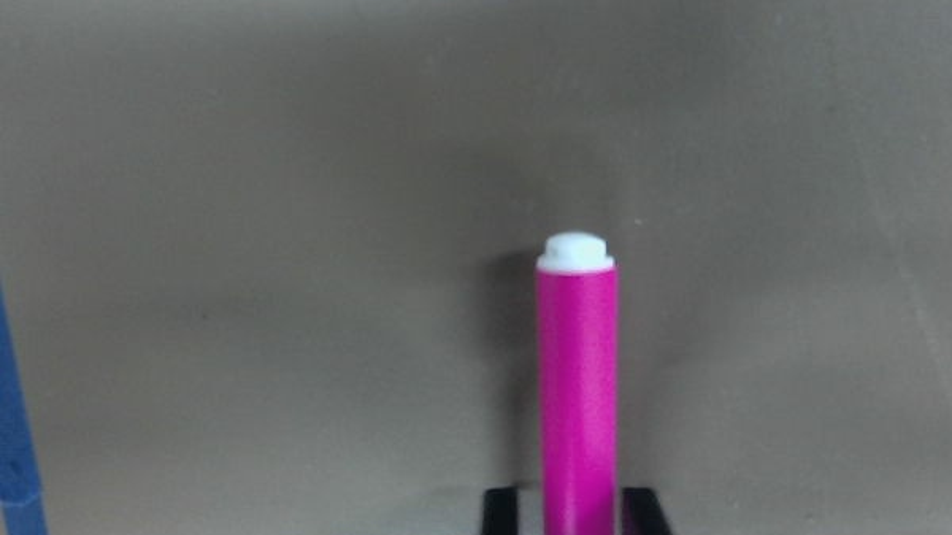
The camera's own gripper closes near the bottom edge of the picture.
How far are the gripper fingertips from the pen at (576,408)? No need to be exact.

My estimate: 4 cm.

